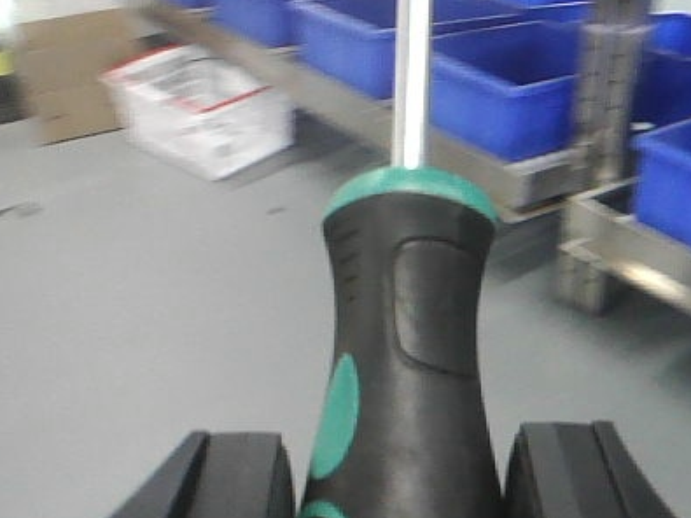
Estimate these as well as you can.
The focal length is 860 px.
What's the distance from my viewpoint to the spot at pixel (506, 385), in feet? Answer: 5.5 feet
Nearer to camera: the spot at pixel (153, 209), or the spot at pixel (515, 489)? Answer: the spot at pixel (515, 489)
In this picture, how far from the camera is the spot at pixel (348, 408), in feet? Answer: 0.4 feet
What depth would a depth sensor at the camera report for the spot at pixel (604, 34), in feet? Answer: 4.9 feet
